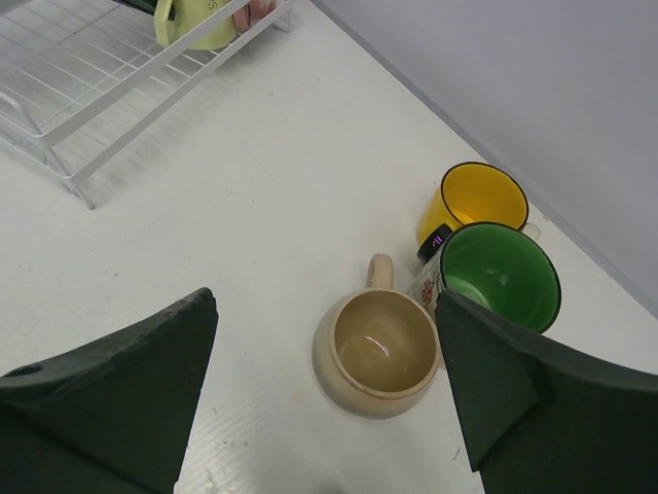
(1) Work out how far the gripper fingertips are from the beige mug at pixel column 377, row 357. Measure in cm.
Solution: ~23.9 cm
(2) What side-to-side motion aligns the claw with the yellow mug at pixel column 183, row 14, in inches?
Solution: Left: 6.5 in
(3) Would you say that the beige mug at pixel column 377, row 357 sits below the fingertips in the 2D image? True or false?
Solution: True
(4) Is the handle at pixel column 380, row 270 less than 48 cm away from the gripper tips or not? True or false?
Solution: True
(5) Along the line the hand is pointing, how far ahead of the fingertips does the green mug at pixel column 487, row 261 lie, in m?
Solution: ~0.149 m
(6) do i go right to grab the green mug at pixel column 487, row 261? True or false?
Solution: True
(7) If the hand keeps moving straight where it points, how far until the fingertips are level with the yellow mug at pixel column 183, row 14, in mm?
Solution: ~404 mm
